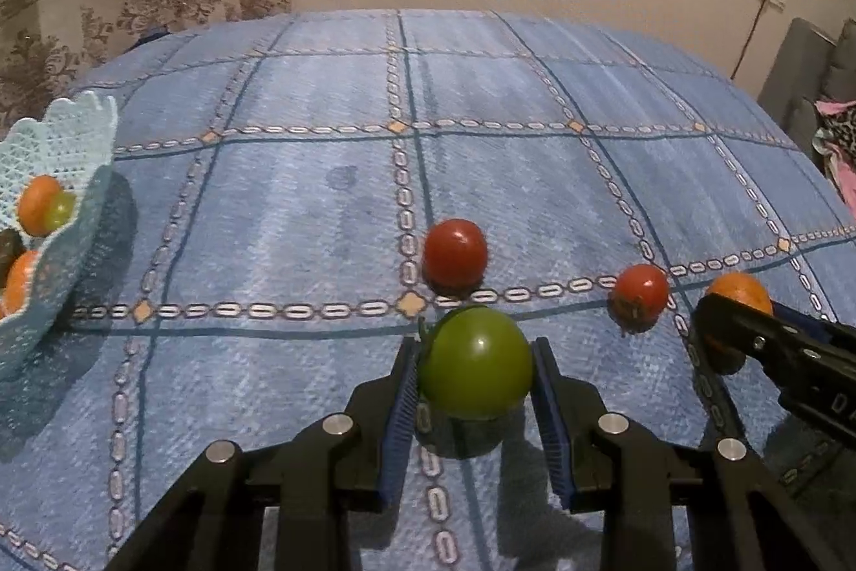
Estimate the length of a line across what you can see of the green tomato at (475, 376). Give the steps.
Real span: about 3.3 cm
Edges: (475, 306), (475, 420)
Apparent span = 420 - 306 = 114 px
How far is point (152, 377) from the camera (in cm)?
11.7
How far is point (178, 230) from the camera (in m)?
0.165
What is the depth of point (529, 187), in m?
0.225
